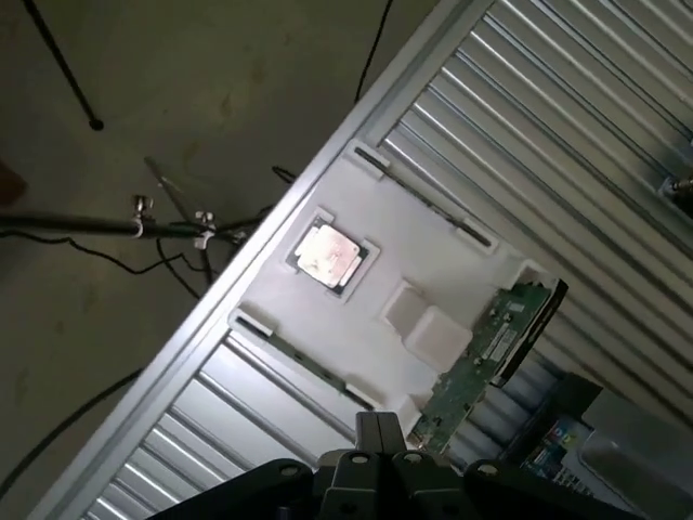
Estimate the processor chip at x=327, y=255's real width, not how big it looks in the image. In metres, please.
Approx. 0.051 metres.
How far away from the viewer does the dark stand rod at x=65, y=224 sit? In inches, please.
Approx. 14.9 inches.
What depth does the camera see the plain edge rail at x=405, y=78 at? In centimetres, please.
Approx. 36.9 centimetres.
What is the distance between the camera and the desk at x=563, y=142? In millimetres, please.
Approx. 376 millimetres.
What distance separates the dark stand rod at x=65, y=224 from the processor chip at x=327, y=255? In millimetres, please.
Approx. 240 millimetres.
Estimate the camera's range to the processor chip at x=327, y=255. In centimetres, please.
Approx. 34.9 centimetres.
